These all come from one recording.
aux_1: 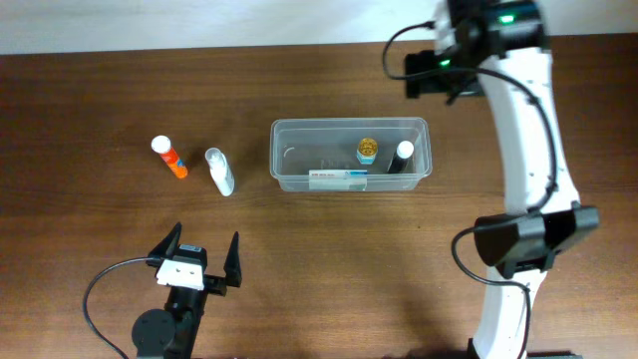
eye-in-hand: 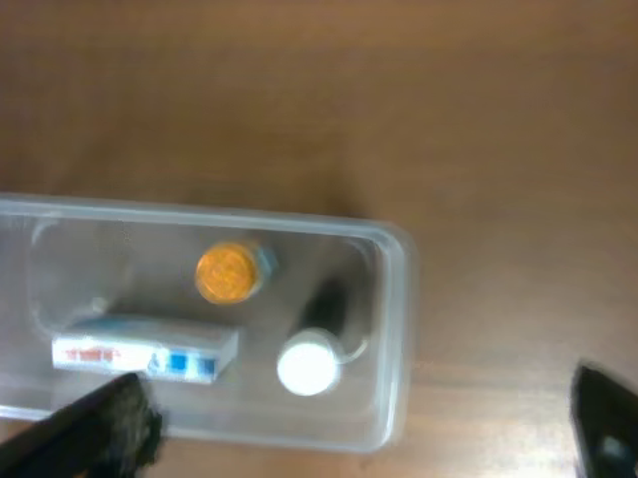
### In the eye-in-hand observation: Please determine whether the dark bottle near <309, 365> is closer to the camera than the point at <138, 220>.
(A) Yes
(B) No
A

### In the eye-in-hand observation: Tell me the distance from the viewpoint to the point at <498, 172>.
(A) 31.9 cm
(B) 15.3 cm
A

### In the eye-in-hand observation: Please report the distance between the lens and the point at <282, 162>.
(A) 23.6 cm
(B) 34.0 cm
B

